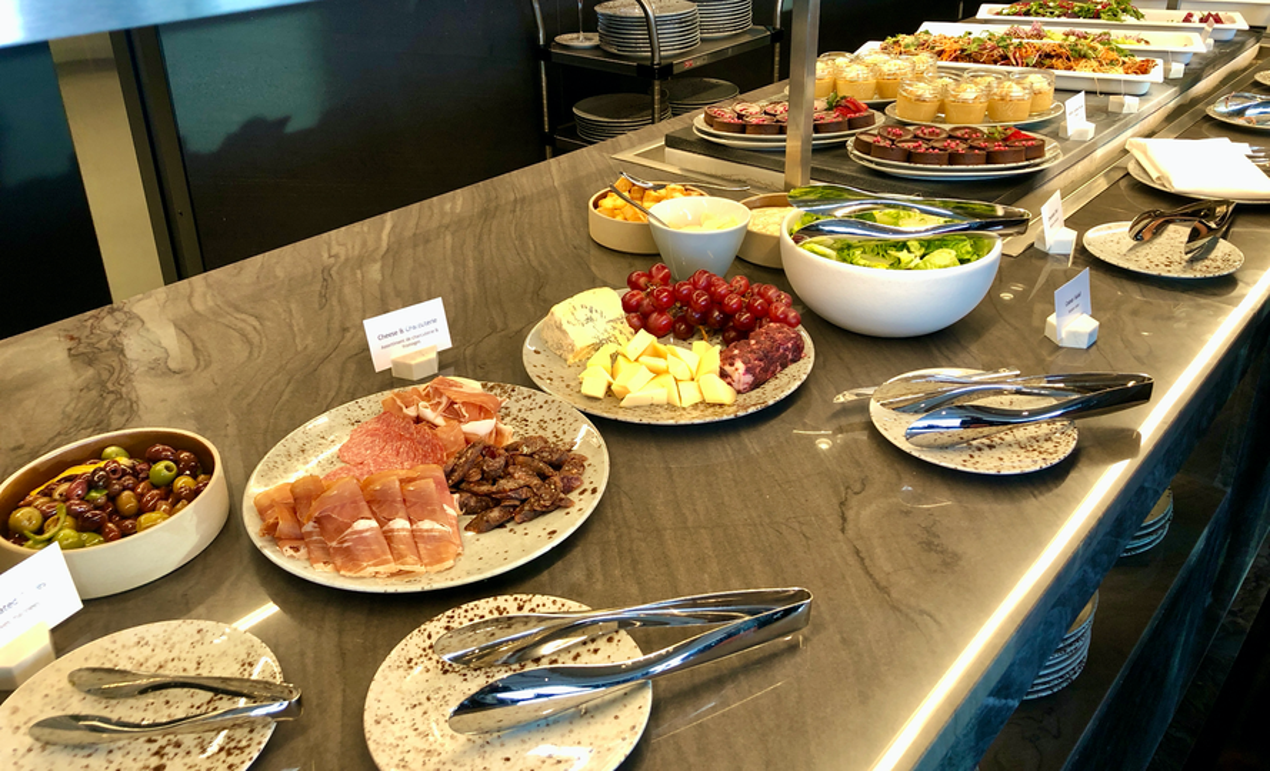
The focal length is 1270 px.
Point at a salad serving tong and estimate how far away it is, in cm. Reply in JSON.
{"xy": [607, 677], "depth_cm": 80.0}
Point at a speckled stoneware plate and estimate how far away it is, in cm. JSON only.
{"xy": [475, 548], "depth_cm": 93.1}
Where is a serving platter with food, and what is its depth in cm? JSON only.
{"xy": [426, 486], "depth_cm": 93.3}
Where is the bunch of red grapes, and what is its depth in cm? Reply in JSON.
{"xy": [703, 304], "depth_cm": 121.1}
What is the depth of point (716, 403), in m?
1.106
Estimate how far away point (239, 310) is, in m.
1.329
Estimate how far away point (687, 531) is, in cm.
97.5
